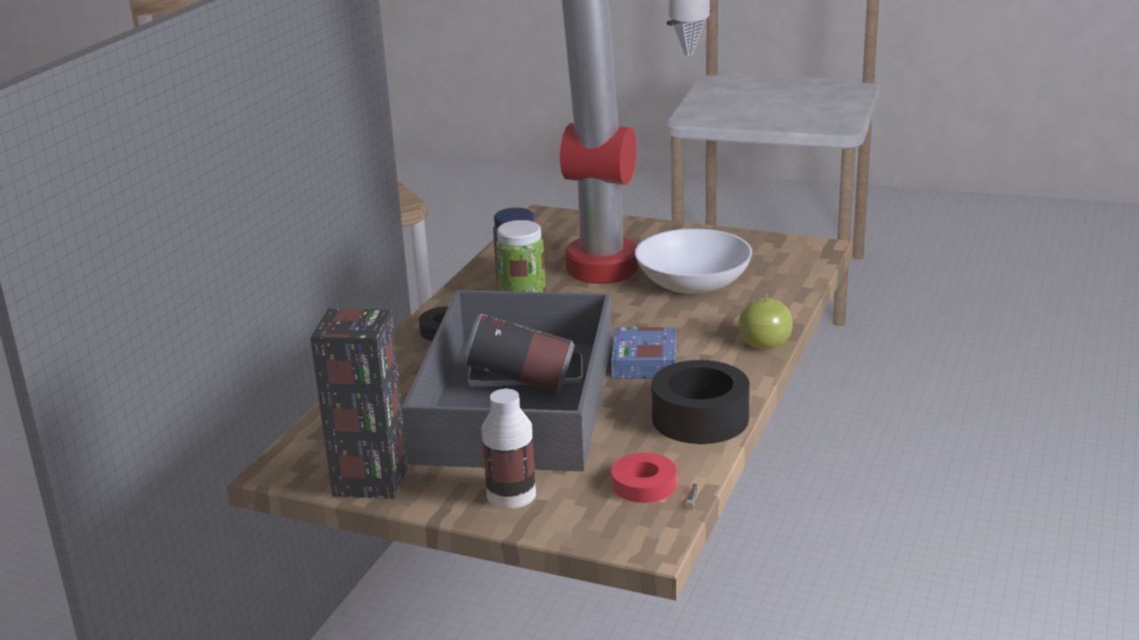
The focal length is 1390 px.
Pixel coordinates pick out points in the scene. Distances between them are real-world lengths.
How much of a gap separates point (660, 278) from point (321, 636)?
2.869ft

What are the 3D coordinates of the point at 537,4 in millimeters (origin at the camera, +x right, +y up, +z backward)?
(-94, 912, -4024)

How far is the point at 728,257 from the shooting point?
1988mm

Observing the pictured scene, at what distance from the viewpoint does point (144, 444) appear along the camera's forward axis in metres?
1.80

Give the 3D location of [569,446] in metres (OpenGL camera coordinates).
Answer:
(0.000, -0.139, -1.529)

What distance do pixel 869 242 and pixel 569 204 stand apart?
0.85 m

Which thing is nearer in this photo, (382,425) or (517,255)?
(382,425)

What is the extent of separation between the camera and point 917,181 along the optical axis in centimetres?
392.7

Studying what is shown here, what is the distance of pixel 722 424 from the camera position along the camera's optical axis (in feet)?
5.17

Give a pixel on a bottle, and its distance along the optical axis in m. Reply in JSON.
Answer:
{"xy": [508, 452], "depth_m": 1.452}

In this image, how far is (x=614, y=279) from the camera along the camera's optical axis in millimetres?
1970

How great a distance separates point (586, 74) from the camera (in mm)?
1837

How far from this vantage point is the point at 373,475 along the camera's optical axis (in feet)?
4.91

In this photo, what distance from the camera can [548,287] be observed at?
6.466 feet

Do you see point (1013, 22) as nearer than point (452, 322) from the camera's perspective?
No

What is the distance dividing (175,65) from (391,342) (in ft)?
1.77

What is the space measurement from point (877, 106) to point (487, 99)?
1.16 meters

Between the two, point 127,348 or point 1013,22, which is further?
point 1013,22
